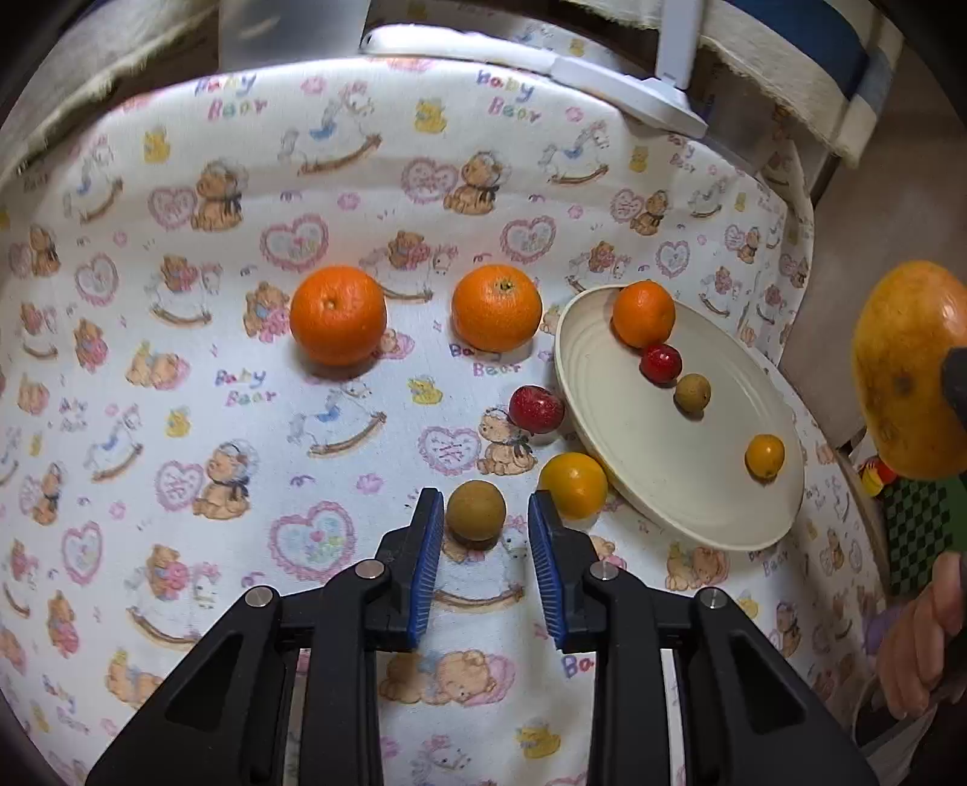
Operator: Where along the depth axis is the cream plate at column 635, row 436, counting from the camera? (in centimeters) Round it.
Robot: about 19 centimeters
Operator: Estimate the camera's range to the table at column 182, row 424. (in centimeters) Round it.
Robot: about 14 centimeters
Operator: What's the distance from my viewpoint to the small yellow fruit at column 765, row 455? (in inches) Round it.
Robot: about 7 inches
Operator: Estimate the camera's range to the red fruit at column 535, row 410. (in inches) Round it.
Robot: about 7 inches
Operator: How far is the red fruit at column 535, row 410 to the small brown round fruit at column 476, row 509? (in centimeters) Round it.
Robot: about 6 centimeters
